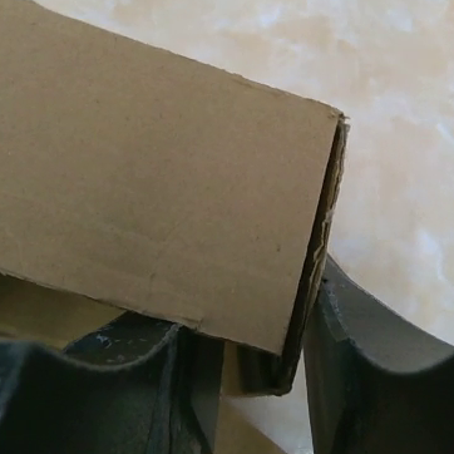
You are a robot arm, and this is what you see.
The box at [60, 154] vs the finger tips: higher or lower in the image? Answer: higher
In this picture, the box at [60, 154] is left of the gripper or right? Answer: left
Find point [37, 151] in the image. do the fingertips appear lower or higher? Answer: lower
